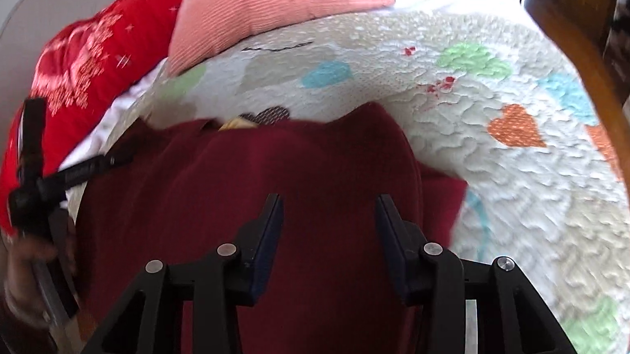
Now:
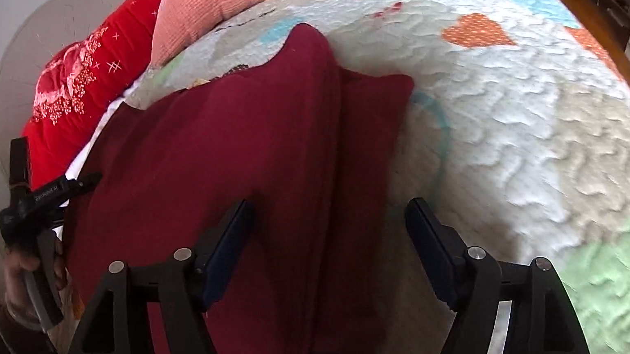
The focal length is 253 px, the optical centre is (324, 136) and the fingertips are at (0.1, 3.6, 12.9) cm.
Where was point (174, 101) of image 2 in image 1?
[211, 141]
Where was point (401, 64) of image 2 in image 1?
[451, 154]
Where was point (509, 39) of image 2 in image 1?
[540, 139]
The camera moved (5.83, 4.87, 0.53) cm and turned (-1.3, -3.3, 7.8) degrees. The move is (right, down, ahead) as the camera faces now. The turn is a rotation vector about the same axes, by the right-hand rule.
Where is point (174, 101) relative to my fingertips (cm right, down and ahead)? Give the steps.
In image 1: (211, 141)
Lens distortion: too large to triangulate
Depth by eye: about 22.1 cm
Right of the camera: about -15.1 cm
Down from the camera: about -3.6 cm
Offset = (right, down, depth) - fingertips = (-15.1, -3.6, 22.1) - (0.1, 3.6, 12.9) = (-15.2, -7.2, 9.2) cm
Between the fingers? no
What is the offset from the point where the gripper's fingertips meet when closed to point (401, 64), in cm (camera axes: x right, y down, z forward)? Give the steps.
In image 1: (451, 154)
Lens distortion: too large to triangulate
Depth by eye: about 17.1 cm
Right of the camera: about 5.5 cm
Down from the camera: about -5.2 cm
Offset = (right, down, depth) - fingertips = (5.5, -5.2, 17.1) - (0.1, 3.6, 12.9) = (5.4, -8.8, 4.2) cm
Between the fingers? no
